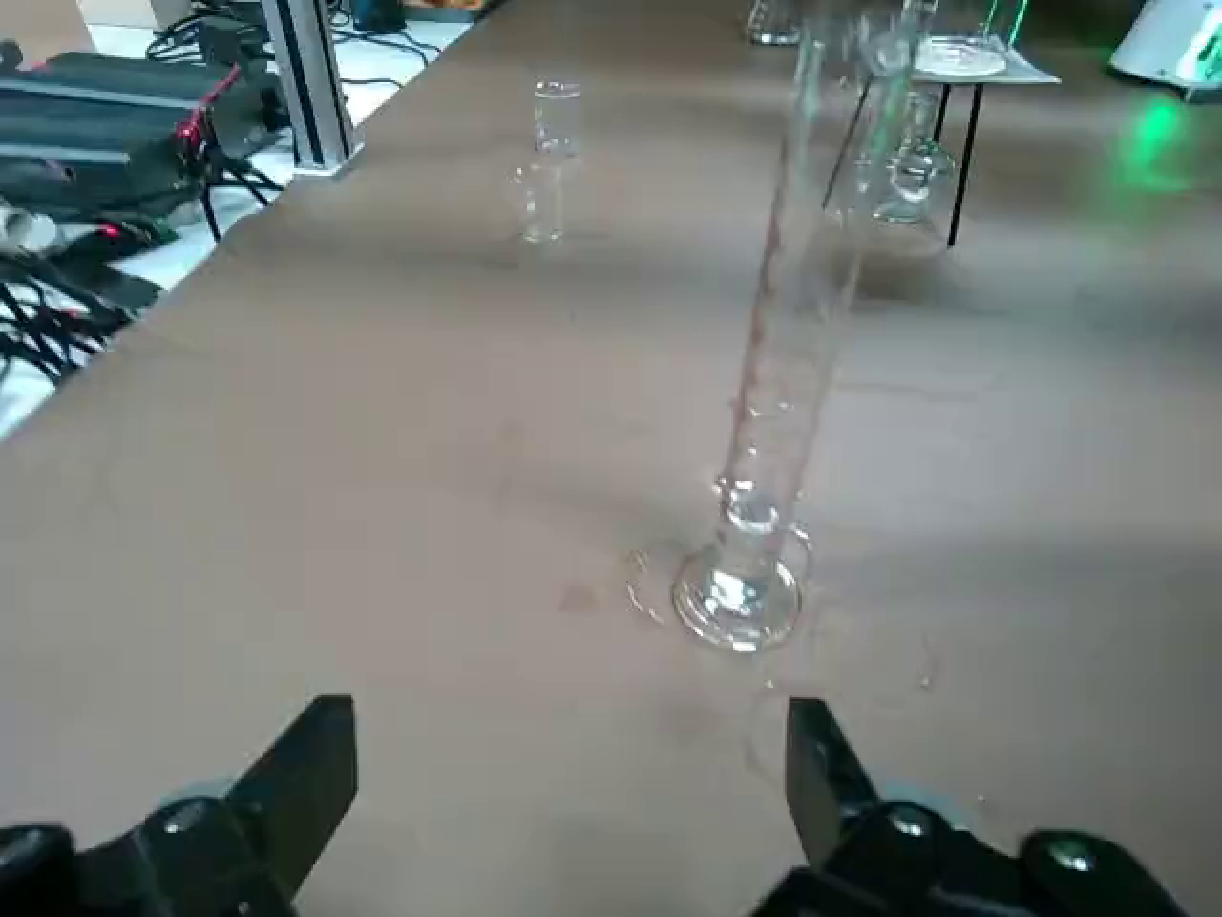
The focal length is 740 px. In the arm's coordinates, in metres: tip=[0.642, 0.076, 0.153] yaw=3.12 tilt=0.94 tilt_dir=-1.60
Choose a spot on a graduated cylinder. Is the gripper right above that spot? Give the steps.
Graduated cylinder: at (755, 518)
Going straight down, the gripper lands at: (592, 909)
Offset right in the image ~ 0.062 m
Offset up in the image ~ 0.123 m
Image right, in the arm's axes = (cos(yaw), sin(yaw)) = (cos(3.12), sin(3.12)) = (-1.000, 0.022)
Image up, in the arm's axes = (-sin(yaw), cos(yaw)) = (-0.022, -1.000)
Move = offset right * image right + offset up * image up = 0.062 * (-1.000, 0.022) + 0.123 * (-0.022, -1.000) = (-0.065, -0.122) m
Target = tip + move = (0.642, 0.076) + (-0.065, -0.122) = (0.577, -0.046) m
Distance to move = sqrt((-0.065)**2 + (-0.122)**2) = 0.138 m
Lined up (within 0.02 m)? 0.138 >= 0.02, so no
